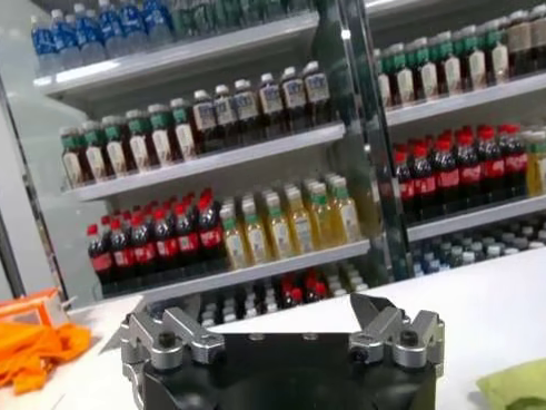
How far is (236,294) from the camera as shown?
4.359ft

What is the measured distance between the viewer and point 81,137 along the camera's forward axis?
3.601ft

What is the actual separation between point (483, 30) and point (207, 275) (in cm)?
110.4

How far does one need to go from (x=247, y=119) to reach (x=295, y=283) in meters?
0.552

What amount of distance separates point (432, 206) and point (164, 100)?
97.6 cm

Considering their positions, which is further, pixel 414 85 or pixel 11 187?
pixel 11 187

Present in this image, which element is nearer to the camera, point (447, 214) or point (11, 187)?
point (447, 214)

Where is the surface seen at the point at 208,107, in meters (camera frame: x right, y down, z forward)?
(-0.193, -0.288, 1.086)

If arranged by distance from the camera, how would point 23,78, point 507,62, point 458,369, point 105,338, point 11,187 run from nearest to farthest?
1. point 458,369
2. point 105,338
3. point 23,78
4. point 507,62
5. point 11,187

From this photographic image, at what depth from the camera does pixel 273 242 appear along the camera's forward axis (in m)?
1.144

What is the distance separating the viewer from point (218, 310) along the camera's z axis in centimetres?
125.0

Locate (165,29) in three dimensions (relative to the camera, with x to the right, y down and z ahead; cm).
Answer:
(-31.9, -51.6, 106.9)

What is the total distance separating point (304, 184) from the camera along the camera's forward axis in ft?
4.090

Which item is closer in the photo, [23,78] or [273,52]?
[23,78]

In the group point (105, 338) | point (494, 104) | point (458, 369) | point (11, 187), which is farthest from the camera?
point (11, 187)

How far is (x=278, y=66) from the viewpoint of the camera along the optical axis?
1.276m

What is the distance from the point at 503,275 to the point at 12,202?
194.9 cm

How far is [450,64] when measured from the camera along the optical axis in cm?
111.9

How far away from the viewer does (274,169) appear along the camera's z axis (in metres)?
1.391

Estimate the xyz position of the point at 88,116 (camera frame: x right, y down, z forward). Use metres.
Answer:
(-0.665, -0.318, 1.287)

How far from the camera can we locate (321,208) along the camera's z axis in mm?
1137

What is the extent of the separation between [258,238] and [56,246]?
59.6 cm

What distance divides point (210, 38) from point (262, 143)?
13.25 inches
